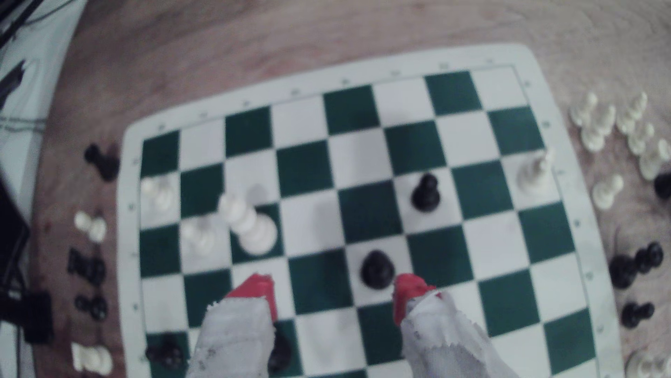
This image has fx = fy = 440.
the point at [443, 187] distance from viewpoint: 0.272 m.
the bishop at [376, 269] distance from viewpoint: 0.240 m.
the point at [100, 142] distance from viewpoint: 0.314 m.
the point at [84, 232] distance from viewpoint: 0.283 m.
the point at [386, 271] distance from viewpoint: 0.241 m.
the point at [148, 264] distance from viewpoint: 0.269 m.
